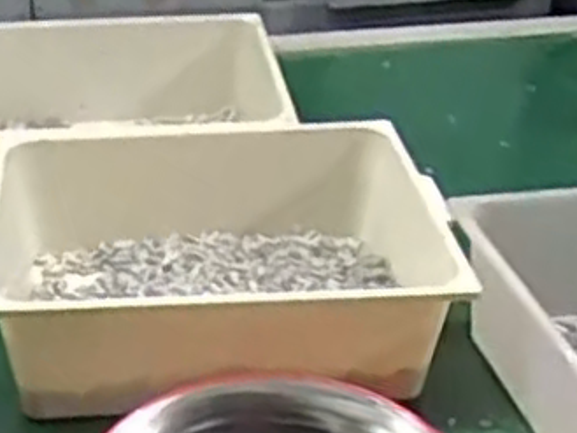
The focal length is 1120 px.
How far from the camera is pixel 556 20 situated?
1.535 metres

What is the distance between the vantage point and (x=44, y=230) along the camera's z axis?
1.015 m

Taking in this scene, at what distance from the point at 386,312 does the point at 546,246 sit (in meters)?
0.207

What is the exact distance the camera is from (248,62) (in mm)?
1264

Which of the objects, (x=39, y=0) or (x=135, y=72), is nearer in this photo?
(x=135, y=72)

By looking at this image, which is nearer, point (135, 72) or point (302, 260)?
point (302, 260)

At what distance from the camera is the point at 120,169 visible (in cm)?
103.8

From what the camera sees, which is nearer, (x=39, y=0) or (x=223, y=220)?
(x=223, y=220)

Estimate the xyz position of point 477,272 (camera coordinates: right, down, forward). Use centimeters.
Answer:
(13.3, 4.0, 80.4)

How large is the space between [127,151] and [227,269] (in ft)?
0.493

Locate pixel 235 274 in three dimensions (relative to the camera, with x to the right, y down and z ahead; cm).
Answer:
(-4.5, 5.0, 96.4)

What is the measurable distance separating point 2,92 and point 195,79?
0.713ft

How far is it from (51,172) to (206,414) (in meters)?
0.323

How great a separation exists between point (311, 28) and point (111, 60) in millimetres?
386

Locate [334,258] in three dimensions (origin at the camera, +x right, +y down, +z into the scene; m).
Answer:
(0.040, 0.037, 0.987)

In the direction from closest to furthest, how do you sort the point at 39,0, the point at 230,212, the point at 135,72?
1. the point at 230,212
2. the point at 135,72
3. the point at 39,0

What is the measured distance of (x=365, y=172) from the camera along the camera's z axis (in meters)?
1.012

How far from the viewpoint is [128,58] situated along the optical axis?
1.254 metres

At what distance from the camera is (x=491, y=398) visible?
85.5cm

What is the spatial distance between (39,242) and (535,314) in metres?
0.467

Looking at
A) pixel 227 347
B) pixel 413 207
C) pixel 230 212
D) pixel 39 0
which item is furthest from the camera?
pixel 39 0

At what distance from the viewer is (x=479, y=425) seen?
0.830 metres

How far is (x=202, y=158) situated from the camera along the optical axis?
3.362 ft
